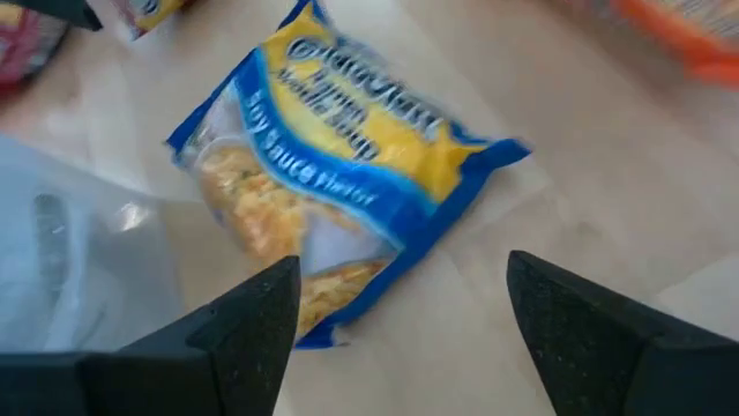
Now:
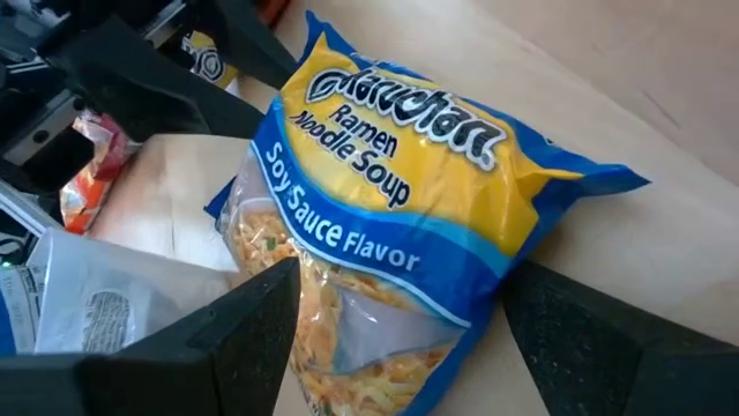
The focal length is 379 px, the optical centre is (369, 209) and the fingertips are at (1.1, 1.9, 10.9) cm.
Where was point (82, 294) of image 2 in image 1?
[27, 210]
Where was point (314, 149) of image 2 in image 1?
[293, 102]
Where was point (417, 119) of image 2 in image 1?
[382, 97]
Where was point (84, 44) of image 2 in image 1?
out of view
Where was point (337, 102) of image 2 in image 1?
[314, 67]
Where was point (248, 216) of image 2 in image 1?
[221, 150]
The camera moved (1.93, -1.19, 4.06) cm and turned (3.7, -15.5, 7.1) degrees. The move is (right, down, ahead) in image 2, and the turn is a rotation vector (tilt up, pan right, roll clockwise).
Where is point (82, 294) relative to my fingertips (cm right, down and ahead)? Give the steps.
In image 1: (27, 210)
Lens distortion: small
Corrected for the turn = (27, 210) rotated by (-3.7, 15.5, -7.1) degrees = (182, 262)
Shift in x = 182 - 82 = 100 px
Pixels from centre = 182 - 369 = -187 px
Depth = (focal length · move right - pixels from centre · move ahead) / shift = (379 · 1.93 - (-187) · 4.06) / 100 = (731.47 - (-759.22)) / 100 = 1490.69 / 100 = 14.9 cm
Right of the camera = (x - centre x) · depth / focal length = (82 - 369) · 14.9 / 379 = -11.3 cm
Down from the camera = (y - centre y) · depth / focal length = (294 - 209) · 14.9 / 379 = 3.3 cm
From the fingertips = (right, down, depth) - fingertips = (-11.3, 3.3, 14.9) - (1.1, 1.9, 10.9) = (-12.4, 1.4, 4.0) cm
Is that point where the fingertips would close? no
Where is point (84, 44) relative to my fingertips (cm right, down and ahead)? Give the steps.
In image 1: out of view, so can't triangulate
Estimated depth ≈ 14.6 cm
Right of the camera ≈ -11.1 cm
Down from the camera ≈ -6.5 cm
From the fingertips = (right, down, depth) - fingertips = (-11.1, -6.5, 14.6) - (1.1, 1.9, 10.9) = (-12.2, -8.4, 3.7) cm
Is that point where the fingertips would close? no
